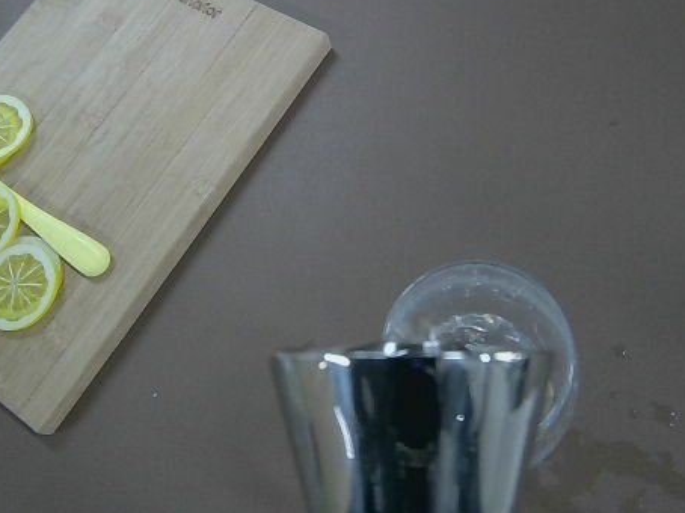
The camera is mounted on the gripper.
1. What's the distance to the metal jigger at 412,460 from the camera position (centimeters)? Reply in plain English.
Maybe 13.0 cm.
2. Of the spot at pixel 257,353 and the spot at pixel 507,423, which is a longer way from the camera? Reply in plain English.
That would be the spot at pixel 257,353.
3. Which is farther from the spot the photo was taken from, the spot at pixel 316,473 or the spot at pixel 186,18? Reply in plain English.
That would be the spot at pixel 186,18.
